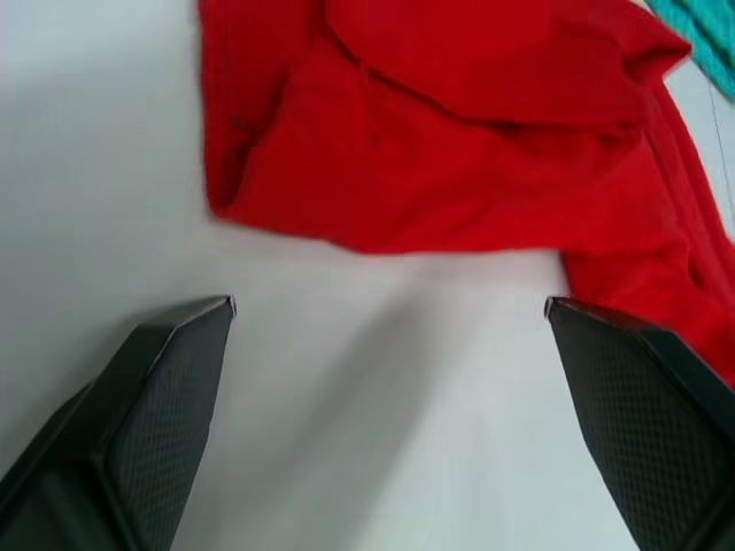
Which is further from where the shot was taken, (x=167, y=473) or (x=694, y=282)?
(x=694, y=282)

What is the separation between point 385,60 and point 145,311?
9.5 cm

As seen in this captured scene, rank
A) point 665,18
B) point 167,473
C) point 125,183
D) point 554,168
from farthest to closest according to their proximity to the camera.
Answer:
point 665,18
point 554,168
point 125,183
point 167,473

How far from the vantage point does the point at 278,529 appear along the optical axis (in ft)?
0.295

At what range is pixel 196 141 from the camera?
3.96 inches

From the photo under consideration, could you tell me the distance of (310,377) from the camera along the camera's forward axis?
0.340 ft

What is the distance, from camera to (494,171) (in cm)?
14.8

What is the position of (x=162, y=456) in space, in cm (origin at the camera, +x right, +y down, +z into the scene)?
(-3.0, 2.7, 6.5)

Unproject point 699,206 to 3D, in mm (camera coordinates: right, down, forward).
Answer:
(189, -38, 253)

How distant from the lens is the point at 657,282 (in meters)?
0.196

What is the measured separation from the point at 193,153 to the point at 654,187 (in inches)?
7.80

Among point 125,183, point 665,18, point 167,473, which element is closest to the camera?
point 167,473

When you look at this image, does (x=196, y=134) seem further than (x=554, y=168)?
No

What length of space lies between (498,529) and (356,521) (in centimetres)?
4.3

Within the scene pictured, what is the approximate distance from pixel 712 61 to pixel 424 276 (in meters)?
0.388

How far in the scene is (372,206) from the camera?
4.70 inches

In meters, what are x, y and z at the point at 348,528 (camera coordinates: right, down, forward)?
(-0.004, 0.057, 0.098)

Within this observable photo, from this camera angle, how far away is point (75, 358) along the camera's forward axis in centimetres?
8.0

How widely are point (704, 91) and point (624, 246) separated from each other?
9.61 inches

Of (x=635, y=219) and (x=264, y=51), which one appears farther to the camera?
(x=635, y=219)

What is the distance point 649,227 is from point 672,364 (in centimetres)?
15.2

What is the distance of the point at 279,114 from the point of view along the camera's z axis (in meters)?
0.106

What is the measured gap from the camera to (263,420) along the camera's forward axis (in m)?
0.095
